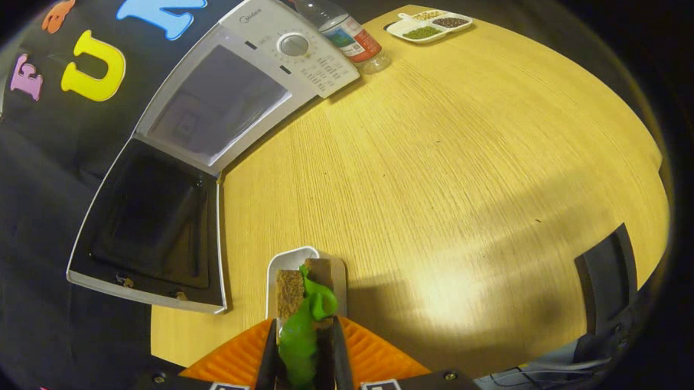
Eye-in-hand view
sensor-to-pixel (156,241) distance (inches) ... 10.9
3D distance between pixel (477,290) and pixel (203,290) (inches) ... 13.6
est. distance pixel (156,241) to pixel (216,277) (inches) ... 4.5
